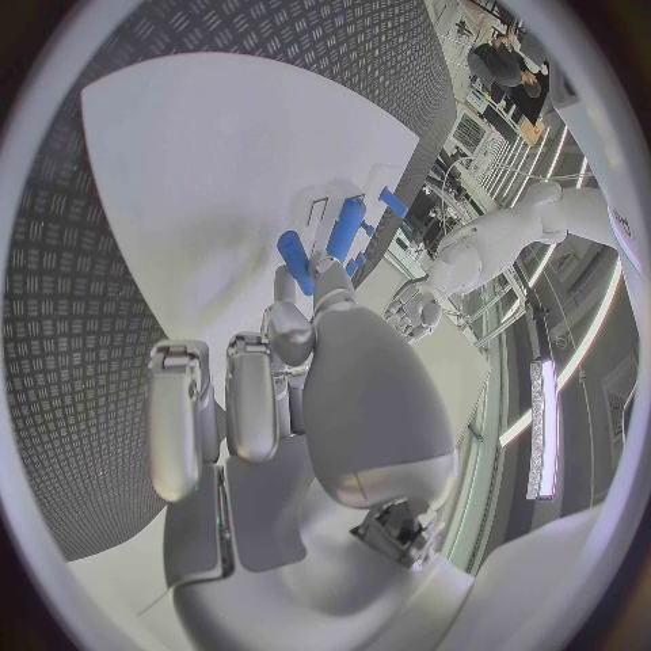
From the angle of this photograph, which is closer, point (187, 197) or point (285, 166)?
point (187, 197)

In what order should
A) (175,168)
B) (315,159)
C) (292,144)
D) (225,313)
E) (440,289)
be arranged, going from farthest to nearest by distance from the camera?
(440,289)
(225,313)
(315,159)
(292,144)
(175,168)

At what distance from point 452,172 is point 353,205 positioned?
739 millimetres

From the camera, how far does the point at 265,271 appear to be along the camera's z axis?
0.149 m

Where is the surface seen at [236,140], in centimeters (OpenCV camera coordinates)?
(-3.8, -6.9, 6.3)

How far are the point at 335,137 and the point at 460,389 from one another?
1.339 meters

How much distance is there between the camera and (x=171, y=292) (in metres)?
0.082

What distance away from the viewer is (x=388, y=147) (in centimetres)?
17.5

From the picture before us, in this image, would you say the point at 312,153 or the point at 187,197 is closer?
the point at 187,197

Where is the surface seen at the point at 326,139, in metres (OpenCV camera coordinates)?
(0.005, -0.106, 0.104)

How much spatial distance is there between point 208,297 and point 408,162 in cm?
38.3

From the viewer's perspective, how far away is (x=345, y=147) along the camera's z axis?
124mm

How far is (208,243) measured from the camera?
87 mm

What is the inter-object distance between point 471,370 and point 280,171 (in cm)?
147.1

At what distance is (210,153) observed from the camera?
0.191 feet

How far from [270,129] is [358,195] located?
10.8cm

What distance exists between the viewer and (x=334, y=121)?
97 millimetres

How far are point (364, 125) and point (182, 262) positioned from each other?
0.165 m

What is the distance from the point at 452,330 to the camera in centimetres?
108.0

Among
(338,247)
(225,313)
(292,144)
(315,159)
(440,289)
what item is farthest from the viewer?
(440,289)

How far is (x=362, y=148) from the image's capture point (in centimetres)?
14.2

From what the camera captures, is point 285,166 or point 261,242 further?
point 261,242

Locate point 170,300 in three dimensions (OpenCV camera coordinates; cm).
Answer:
(-8.5, -1.1, 8.4)
